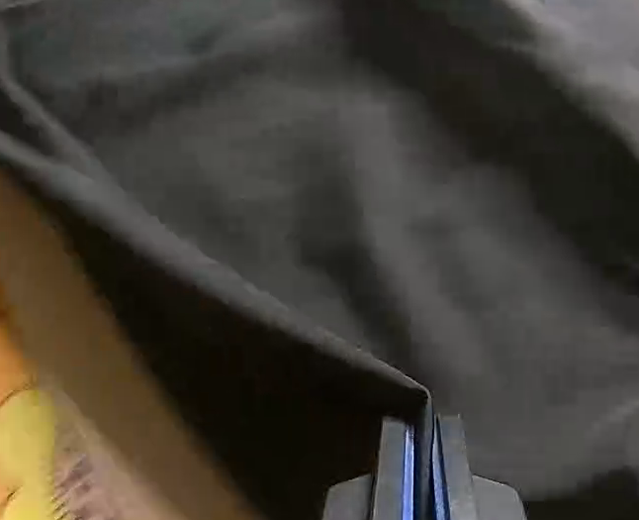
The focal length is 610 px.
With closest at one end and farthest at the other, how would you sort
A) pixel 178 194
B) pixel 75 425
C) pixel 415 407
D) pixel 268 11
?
pixel 415 407 < pixel 75 425 < pixel 178 194 < pixel 268 11

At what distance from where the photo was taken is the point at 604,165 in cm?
17.0

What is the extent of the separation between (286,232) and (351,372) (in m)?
0.068

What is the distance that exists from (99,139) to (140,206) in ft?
0.124

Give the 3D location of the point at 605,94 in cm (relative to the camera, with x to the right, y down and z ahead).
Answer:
(8.8, -5.3, 17.0)

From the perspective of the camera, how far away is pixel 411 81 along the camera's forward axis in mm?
208

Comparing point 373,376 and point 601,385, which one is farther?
point 601,385

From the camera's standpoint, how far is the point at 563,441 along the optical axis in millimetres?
145

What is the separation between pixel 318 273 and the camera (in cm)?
18.0

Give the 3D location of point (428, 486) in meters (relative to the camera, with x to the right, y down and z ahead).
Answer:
(0.018, 0.039, 0.098)

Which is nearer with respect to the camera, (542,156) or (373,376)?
(373,376)

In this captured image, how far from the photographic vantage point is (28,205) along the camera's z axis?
0.683 ft

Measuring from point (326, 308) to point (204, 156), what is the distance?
0.071m

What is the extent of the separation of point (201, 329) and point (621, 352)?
0.384 ft

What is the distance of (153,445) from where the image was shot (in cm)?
16.2

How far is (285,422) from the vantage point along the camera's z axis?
151mm

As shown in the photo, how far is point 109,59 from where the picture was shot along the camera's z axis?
0.767ft

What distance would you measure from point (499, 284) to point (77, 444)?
133 mm

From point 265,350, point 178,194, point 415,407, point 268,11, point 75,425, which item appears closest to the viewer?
point 415,407

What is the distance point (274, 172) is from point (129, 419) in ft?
0.295

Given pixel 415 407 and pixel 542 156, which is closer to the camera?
pixel 415 407

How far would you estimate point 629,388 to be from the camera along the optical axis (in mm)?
151

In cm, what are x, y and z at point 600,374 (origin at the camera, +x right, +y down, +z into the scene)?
(7.8, 3.2, 15.5)
